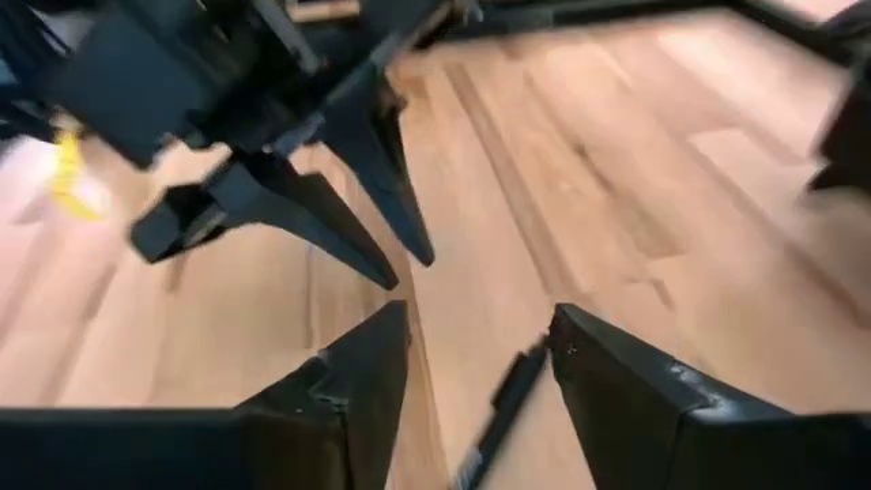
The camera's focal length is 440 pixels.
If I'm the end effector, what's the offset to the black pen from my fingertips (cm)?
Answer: right: 2.2cm, down: 7.3cm, forward: 6.8cm
